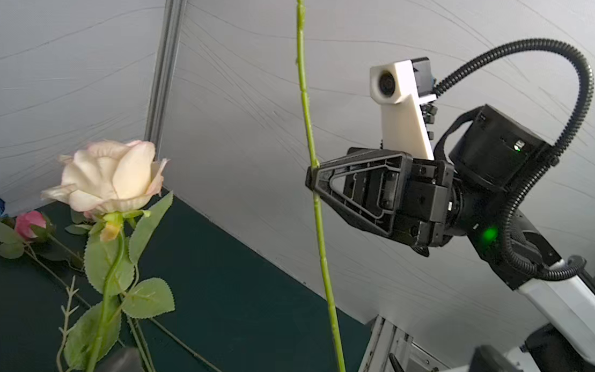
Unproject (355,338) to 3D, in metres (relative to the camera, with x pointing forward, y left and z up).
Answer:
(0.784, -0.125, -0.300)

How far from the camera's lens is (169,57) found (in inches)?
35.53

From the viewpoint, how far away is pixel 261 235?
940 millimetres

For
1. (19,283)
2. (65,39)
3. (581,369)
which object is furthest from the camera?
(65,39)

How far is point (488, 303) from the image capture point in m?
0.72

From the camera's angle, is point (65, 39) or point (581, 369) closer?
point (581, 369)

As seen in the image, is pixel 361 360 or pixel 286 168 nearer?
pixel 361 360

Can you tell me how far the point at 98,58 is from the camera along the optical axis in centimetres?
76.0

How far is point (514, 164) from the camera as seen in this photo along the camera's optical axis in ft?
1.06

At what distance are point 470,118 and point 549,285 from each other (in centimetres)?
18.8

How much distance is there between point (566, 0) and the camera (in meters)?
0.53

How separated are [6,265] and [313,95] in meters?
0.64

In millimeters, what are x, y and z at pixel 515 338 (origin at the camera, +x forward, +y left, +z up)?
(715, -428, -277)

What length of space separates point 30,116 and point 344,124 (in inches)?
24.06

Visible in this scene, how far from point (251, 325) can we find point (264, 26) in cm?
58.5

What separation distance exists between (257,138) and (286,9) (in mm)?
277

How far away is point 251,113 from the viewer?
0.85 meters

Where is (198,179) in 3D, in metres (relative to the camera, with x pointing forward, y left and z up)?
(0.990, 0.270, 0.021)

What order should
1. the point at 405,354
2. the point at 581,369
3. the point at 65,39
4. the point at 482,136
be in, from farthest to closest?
the point at 405,354, the point at 65,39, the point at 581,369, the point at 482,136

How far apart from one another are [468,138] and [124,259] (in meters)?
0.31

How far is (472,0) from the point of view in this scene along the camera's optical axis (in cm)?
58.7

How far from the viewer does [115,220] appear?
0.27 meters

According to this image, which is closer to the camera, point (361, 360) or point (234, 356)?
point (234, 356)
